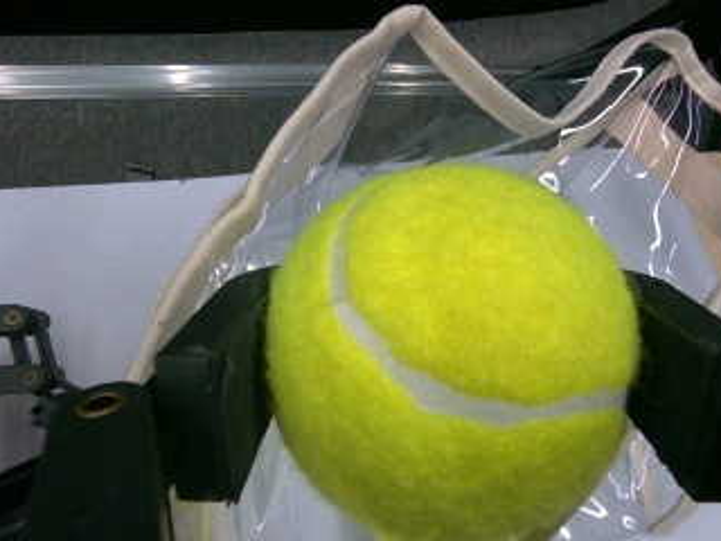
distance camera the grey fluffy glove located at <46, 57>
not in this picture
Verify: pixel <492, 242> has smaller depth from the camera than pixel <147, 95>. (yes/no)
yes
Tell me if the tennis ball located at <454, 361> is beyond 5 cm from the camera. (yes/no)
yes
